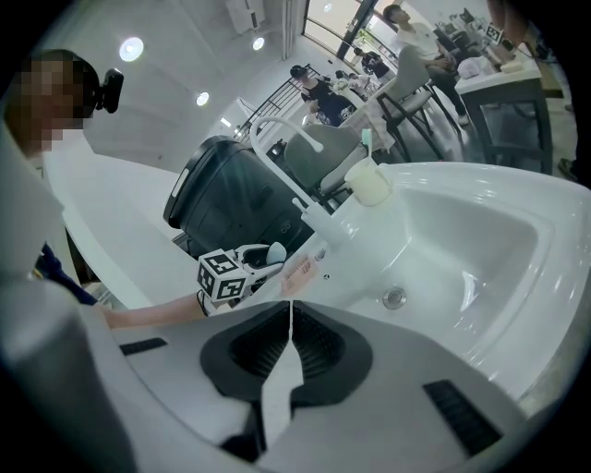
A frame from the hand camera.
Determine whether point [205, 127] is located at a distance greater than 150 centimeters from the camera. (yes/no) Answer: yes
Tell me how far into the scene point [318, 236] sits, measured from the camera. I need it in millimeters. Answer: approximately 413 millimeters
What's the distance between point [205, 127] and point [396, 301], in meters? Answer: approximately 6.24 meters
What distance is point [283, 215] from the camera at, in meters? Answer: approximately 0.59 meters
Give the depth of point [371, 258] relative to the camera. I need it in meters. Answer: approximately 0.33 meters
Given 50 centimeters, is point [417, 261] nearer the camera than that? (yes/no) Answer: yes
